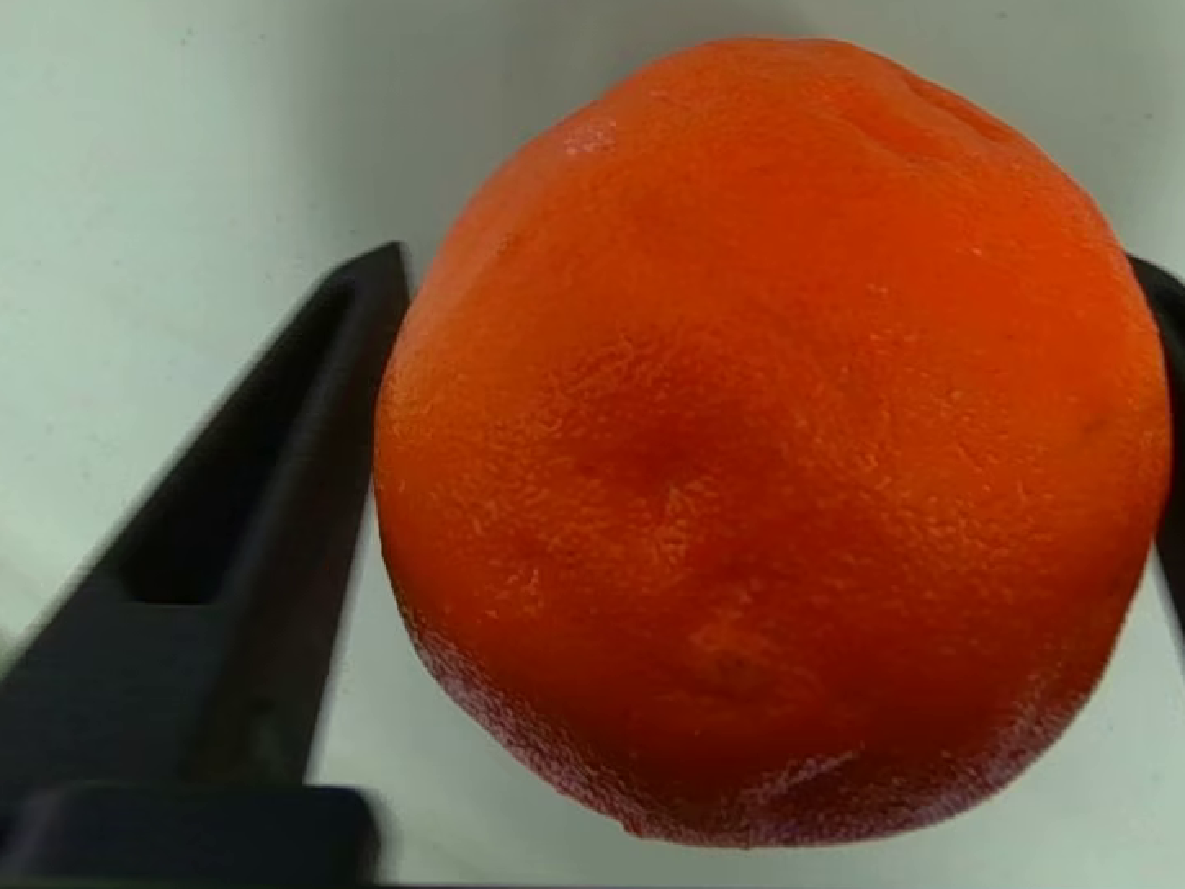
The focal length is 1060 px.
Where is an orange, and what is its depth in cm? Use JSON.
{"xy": [772, 435], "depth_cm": 6.7}
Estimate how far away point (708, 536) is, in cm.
6.8
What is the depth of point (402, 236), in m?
0.143
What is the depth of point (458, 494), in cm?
7.3
